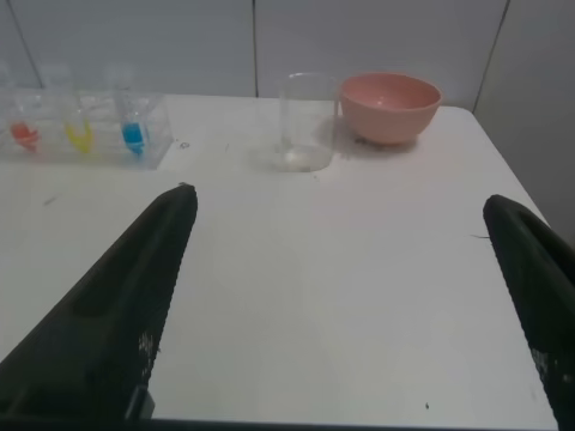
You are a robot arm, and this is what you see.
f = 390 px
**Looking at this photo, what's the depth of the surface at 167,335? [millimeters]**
~324mm

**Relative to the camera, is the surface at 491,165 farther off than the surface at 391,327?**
yes

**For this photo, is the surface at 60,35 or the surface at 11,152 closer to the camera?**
the surface at 11,152

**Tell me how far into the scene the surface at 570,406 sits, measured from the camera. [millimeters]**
~77mm

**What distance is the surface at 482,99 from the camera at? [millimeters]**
~696mm

